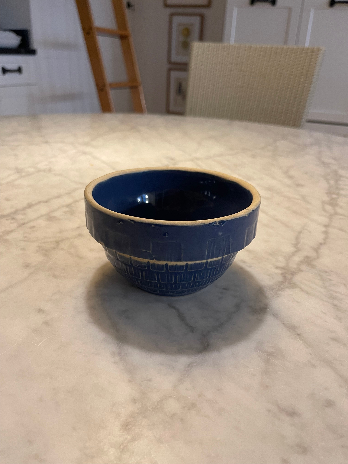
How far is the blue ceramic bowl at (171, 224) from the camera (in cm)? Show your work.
Edges: (86, 225), (257, 225)
True size ≈ 13.6 cm
Size in pixels = 257 - 86 = 171 px
Focal length ≈ 380 px
Distance from the camera = focal length · true size / size in pixels = 380 · 13.6 / 171 = 30.2 cm
